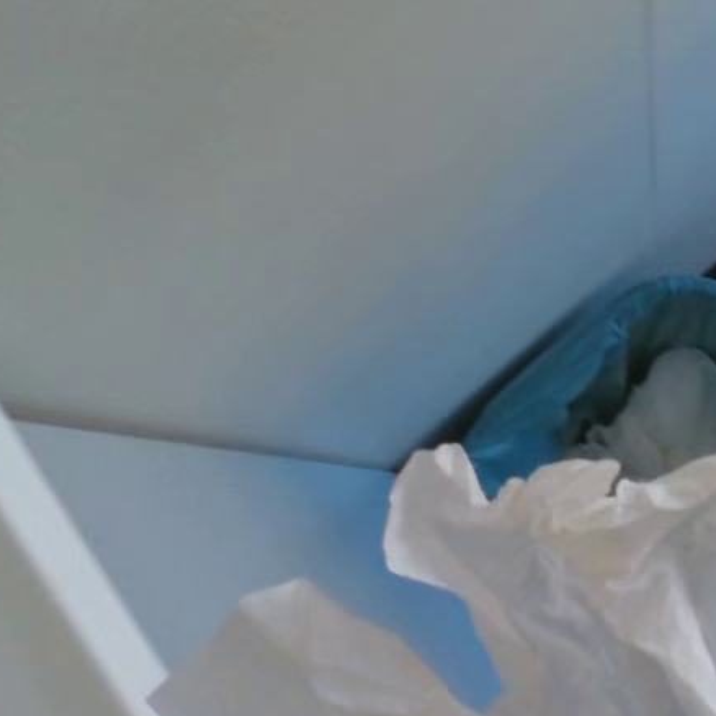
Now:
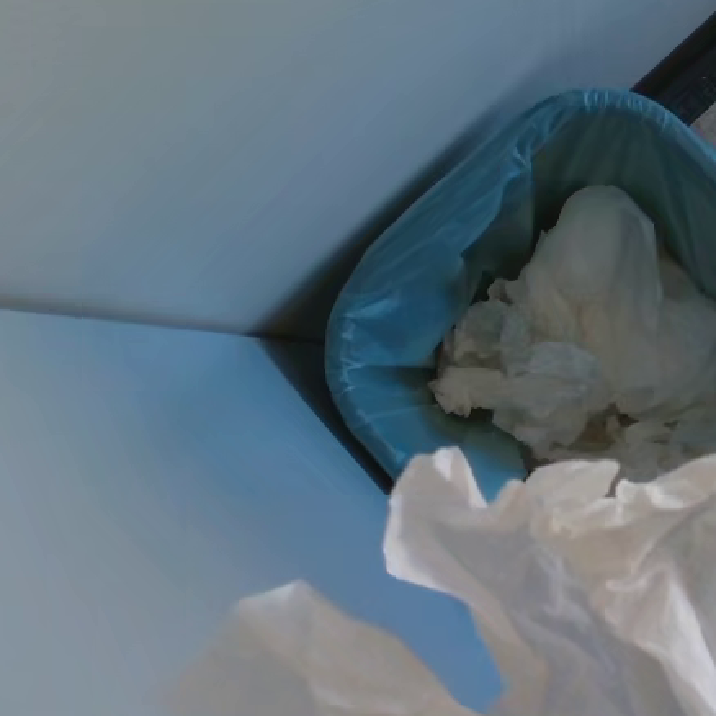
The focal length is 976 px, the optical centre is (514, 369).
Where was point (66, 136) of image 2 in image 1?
[311, 332]
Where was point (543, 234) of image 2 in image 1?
[634, 387]
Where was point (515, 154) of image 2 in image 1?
[613, 326]
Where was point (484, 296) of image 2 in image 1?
[583, 440]
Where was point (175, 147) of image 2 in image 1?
[372, 334]
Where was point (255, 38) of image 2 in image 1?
[433, 262]
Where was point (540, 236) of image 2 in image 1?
[632, 389]
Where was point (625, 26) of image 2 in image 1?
[703, 220]
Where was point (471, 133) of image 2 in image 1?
[576, 308]
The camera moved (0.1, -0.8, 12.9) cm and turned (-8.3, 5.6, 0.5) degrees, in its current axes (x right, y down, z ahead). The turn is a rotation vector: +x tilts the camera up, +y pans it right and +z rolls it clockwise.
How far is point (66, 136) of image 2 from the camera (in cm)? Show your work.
In image 1: (311, 332)
Lens distortion: small
Without the rotation = (311, 332) rotated by (8.3, -5.6, -0.5) degrees = (204, 188)
Parallax in x = 204 − 66 = 138 px
Pixels from centre = 204 − 514 = -310 px
Depth = (focal length × move right − pixels from centre × move ahead) / parallax = (976 × 0.1 − (-310) × 12.9) / 138 = (97.6 − (-3999)) / 138 = 4096.6 / 138 = 29.7 cm
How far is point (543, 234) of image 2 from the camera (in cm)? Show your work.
In image 1: (634, 387)
Lens distortion: small
Without the rotation = (634, 387) rotated by (8.3, -5.6, -0.5) degrees = (538, 245)
Parallax in y = 245 − 234 = 11 px
Pixels from centre = 245 − 369 = -124 px
Depth = (focal length × move down − pixels from centre × move ahead) / parallax = (976 × (-0.8) − (-124) × 12.9) / 11 = (-780.8 − (-1599.6)) / 11 = 818.8 / 11 = 74.4 cm
